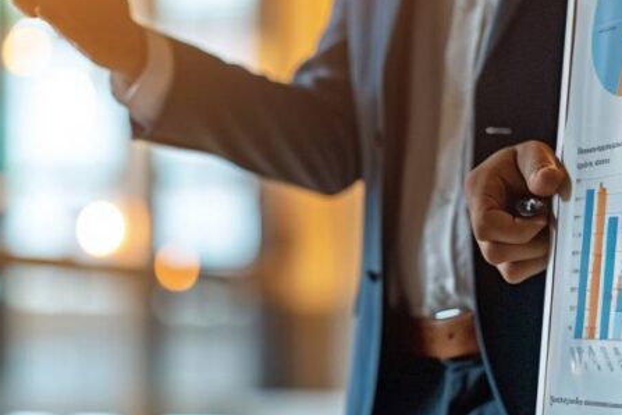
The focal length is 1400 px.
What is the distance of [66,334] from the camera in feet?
18.5

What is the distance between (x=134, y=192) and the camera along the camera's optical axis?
5918mm

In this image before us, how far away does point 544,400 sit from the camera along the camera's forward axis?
110cm

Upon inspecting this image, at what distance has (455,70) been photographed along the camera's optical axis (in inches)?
53.8

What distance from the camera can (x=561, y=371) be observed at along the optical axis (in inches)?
42.5

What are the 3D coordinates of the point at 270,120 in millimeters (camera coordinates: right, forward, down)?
(-43, 1504, -93)

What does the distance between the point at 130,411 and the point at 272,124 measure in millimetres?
4616

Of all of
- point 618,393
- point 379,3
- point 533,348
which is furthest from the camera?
point 379,3

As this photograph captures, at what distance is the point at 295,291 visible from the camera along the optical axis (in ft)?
21.8

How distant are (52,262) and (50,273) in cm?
8

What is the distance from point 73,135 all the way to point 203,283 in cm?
99

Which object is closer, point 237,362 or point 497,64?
point 497,64

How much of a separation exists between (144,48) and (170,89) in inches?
2.0

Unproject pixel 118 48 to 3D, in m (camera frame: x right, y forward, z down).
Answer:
(-0.19, 1.42, -0.16)

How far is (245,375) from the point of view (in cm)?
659

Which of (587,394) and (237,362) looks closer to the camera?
(587,394)

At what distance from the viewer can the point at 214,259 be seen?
6378 mm

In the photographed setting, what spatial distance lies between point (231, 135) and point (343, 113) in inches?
5.5

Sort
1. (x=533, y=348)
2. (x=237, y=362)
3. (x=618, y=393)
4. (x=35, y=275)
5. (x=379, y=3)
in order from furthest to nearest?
(x=237, y=362)
(x=35, y=275)
(x=379, y=3)
(x=533, y=348)
(x=618, y=393)

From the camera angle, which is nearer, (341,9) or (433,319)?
(433,319)

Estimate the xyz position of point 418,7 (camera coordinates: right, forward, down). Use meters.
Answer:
(0.11, 1.43, -0.20)

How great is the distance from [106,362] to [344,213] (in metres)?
1.36

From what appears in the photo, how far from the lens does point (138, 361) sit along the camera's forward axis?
594 centimetres
